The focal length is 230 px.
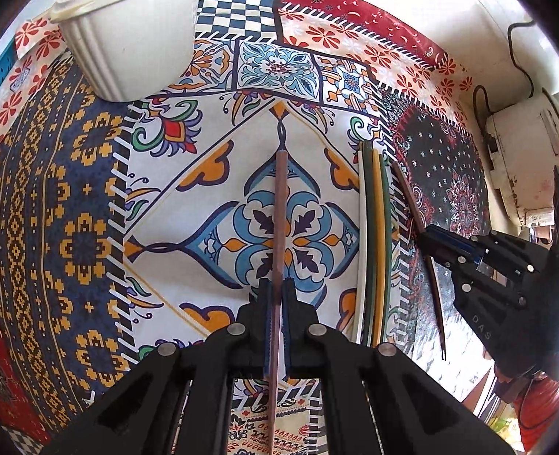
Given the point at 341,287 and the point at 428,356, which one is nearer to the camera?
the point at 341,287

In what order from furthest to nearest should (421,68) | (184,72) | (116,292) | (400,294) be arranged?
1. (421,68)
2. (400,294)
3. (184,72)
4. (116,292)

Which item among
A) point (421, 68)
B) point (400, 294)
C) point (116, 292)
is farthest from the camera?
point (421, 68)

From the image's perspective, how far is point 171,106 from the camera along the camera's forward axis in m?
0.12

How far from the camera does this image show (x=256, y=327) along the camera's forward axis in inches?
3.13

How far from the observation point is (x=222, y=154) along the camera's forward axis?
0.13 meters

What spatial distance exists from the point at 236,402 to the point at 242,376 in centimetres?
8.2

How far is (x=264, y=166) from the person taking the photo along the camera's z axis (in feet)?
0.44

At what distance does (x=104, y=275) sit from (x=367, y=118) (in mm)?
225

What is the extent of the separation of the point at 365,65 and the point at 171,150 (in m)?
0.21

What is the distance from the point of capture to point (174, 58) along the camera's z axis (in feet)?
0.33

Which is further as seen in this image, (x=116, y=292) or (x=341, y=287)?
(x=341, y=287)

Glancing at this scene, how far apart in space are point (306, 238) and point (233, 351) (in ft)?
0.28

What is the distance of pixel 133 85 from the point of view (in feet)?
0.32

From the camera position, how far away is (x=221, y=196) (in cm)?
12.5

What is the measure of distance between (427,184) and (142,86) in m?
0.25

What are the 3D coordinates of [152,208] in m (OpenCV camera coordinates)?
(-0.071, -0.011, 0.112)

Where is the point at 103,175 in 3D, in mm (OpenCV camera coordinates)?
(-106, -32, 103)

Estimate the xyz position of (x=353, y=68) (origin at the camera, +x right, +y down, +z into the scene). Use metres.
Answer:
(0.073, -0.156, 0.172)

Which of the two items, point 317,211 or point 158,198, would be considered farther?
point 317,211

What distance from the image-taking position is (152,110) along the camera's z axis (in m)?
0.12

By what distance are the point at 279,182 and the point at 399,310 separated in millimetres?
140

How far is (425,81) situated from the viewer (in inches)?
8.88
